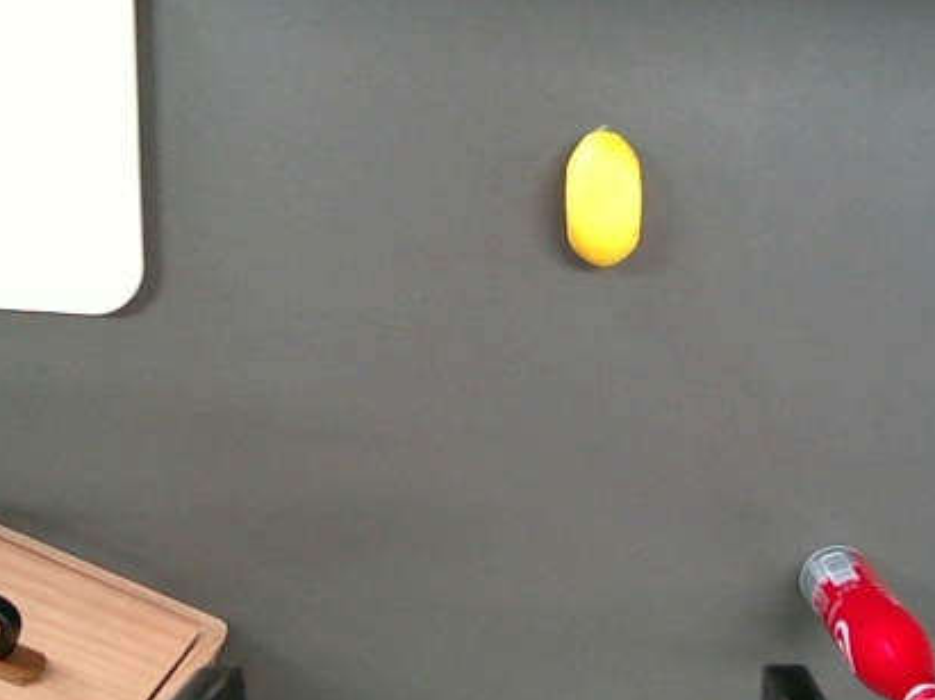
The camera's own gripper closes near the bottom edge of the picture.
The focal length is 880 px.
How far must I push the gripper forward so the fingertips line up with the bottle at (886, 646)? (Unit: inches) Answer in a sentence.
The approach-axis offset between the TCP and the bottle at (886, 646) is 13.7in.
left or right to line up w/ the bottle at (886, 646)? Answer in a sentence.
In the photo, the bottle at (886, 646) is found to the right of the gripper.
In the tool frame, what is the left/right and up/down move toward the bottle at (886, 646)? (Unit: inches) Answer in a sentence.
The alignment correction needed for the bottle at (886, 646) in the gripper's frame is 8.2in right and 5.9in down.
